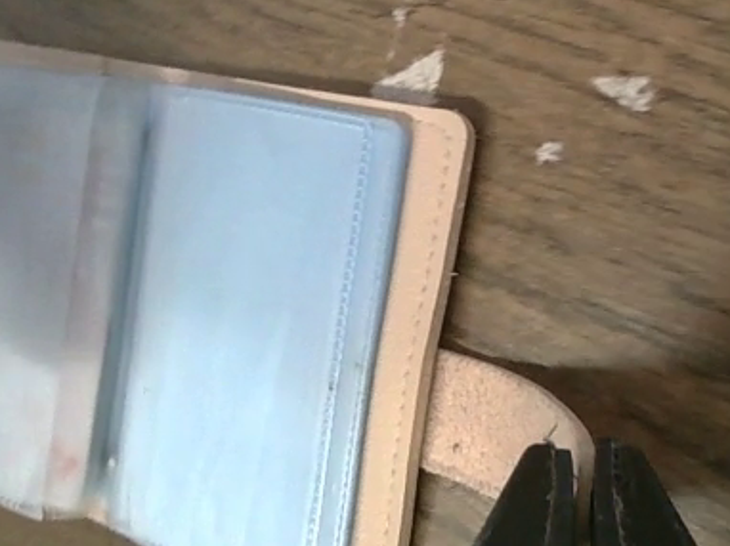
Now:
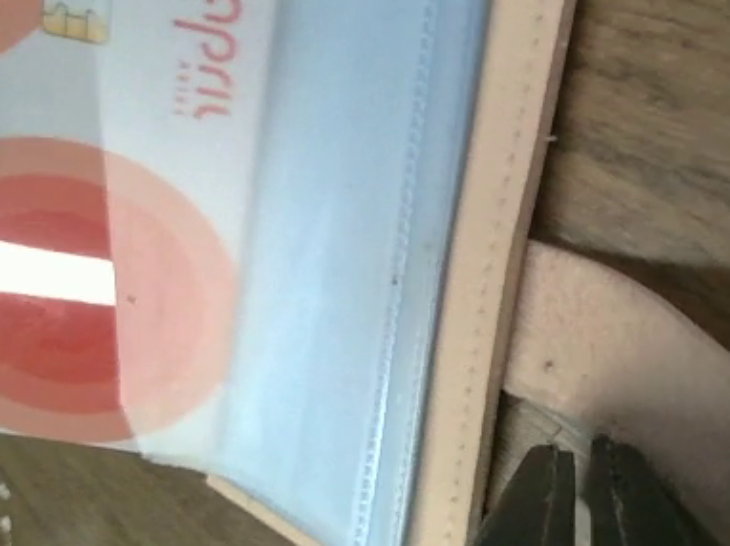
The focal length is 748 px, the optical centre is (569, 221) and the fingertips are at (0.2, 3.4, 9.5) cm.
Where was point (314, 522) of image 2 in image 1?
out of view
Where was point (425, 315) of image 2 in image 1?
[355, 416]
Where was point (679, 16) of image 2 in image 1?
[567, 187]
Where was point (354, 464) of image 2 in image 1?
[297, 539]
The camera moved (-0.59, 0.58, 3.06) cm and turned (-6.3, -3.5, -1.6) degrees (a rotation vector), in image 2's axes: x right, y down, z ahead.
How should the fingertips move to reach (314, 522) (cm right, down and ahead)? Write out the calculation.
Same point in image 1: out of view, so can't triangulate
Depth ≈ 11.6 cm
Right of the camera = (x - centre x) * depth / focal length = (314 - 569) * 11.6 / 748 = -4.0 cm
Down from the camera = (y - centre y) * depth / focal length = (522 - 221) * 11.6 / 748 = 4.7 cm
Offset = (right, down, depth) - fingertips = (-4.0, 4.7, 11.6) - (0.2, 3.4, 9.5) = (-4.2, 1.3, 2.1) cm
If I closed now, would that point be between the fingertips? no
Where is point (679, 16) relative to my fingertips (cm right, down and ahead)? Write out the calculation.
Same point in image 1: (567, 187)
Lens distortion: small
Corrected for the turn = (567, 187) rotated by (6.3, 3.5, 1.6) degrees = (615, 104)
Parallax in y = 104 - 16 = 88 px
Pixels from centre = 104 - 221 = -117 px
Depth = (focal length * move down - pixels from centre * move ahead) / parallax = (748 * 0.58 - (-117) * 3.06) / 88 = (433.84 - (-358.02)) / 88 = 791.86 / 88 = 9.0 cm
Right of the camera = (x - centre x) * depth / focal length = (679 - 569) * 9.0 / 748 = 1.3 cm
Down from the camera = (y - centre y) * depth / focal length = (16 - 221) * 9.0 / 748 = -2.5 cm
Offset = (right, down, depth) - fingertips = (1.3, -2.5, 9.0) - (0.2, 3.4, 9.5) = (1.1, -5.9, -0.5) cm
If I closed now, would that point be between the fingertips? no
